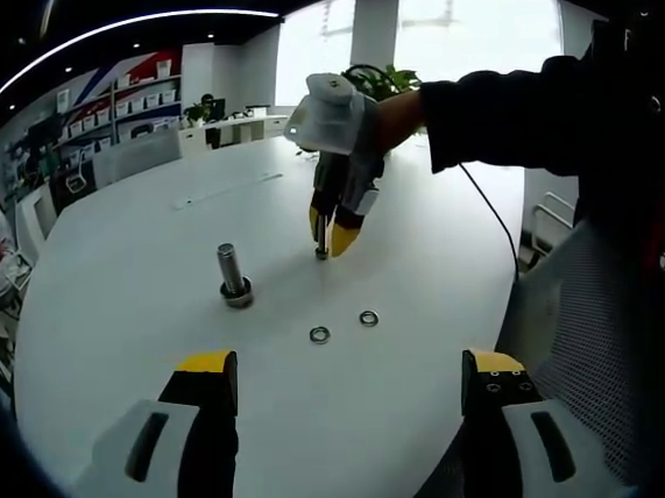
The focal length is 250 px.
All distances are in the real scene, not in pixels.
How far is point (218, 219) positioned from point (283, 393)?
0.338 m

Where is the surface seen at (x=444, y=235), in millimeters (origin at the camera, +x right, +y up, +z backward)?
(189, 23, -387)

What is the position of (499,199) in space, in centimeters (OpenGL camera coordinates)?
(47.5, 14.2, -58.0)

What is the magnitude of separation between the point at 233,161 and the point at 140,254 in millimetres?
570

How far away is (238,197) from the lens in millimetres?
496

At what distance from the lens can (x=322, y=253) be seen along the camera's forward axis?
31.9 cm

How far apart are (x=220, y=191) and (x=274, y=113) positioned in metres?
3.758

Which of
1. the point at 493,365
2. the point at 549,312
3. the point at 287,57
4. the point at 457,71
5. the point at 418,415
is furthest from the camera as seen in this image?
the point at 287,57

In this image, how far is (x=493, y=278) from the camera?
294mm

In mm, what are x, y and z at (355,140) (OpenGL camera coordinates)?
(20, 99, -208)

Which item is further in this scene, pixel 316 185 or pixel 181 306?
pixel 316 185

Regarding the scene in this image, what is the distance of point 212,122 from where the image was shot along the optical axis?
245.7cm

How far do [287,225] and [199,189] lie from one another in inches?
12.70

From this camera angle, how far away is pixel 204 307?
23.8 centimetres

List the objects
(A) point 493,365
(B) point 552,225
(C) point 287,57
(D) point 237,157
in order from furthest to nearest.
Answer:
(C) point 287,57
(B) point 552,225
(D) point 237,157
(A) point 493,365

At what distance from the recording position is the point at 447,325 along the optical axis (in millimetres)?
230

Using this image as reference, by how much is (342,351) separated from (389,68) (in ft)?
3.023

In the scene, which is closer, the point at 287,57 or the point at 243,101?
the point at 287,57

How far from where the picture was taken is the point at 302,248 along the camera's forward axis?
1.115ft

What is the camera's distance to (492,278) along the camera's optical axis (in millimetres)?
293

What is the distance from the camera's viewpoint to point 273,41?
299.3 centimetres

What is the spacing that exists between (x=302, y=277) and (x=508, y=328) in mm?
256

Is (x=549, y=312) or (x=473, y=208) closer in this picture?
(x=549, y=312)
